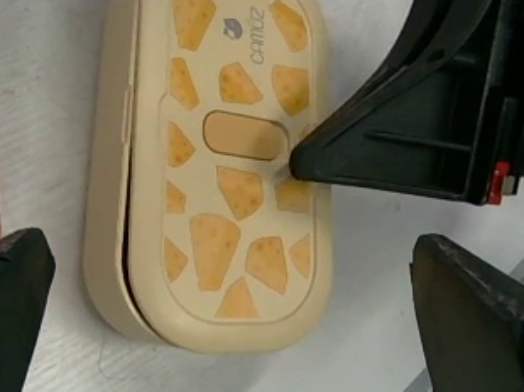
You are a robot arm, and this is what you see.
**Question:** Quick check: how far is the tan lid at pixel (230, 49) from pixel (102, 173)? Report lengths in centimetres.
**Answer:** approximately 8.1 centimetres

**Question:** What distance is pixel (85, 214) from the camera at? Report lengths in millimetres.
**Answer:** approximately 303 millimetres

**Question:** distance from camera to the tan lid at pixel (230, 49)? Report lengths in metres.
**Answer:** approximately 0.301 metres

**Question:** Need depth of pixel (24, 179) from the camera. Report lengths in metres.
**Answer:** approximately 0.287 metres

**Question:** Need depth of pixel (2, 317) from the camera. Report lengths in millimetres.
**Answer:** approximately 125 millimetres

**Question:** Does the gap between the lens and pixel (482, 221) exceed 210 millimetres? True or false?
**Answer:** true

